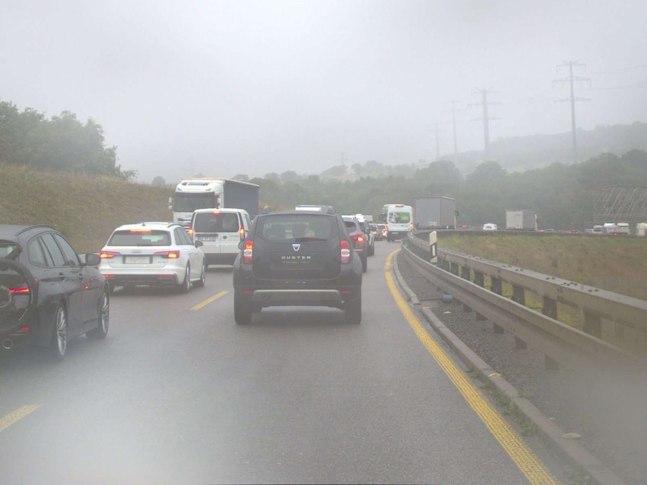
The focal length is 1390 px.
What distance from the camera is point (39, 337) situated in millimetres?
12848

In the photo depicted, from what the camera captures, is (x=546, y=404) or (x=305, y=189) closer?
(x=546, y=404)

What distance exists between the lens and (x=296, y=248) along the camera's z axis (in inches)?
732

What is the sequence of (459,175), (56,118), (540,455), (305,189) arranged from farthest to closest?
(459,175) > (305,189) > (56,118) > (540,455)

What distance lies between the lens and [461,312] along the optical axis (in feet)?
68.7

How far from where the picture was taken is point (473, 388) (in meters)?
12.1

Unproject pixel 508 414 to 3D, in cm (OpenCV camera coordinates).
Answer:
(145, 133, 1084)

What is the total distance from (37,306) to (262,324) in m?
6.46

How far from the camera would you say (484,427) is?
9931 mm

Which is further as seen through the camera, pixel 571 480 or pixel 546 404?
pixel 546 404

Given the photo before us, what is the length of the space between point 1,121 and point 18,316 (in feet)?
6.02

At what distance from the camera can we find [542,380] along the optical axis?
468 inches

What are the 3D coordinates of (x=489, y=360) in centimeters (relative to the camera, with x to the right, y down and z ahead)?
(167, 118, 1393)

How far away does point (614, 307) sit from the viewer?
32.0ft

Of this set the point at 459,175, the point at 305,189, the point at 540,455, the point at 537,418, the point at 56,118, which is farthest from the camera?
the point at 459,175

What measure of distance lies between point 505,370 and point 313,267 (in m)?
5.95

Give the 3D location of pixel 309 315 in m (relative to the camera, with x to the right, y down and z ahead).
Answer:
(-0.19, 0.98, 18.62)

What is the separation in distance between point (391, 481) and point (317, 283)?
10382mm

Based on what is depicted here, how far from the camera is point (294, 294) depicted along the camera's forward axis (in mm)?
18605

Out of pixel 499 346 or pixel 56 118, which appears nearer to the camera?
pixel 56 118

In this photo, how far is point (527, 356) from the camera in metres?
13.9

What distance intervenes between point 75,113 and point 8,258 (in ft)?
4.85

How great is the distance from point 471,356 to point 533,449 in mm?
5704
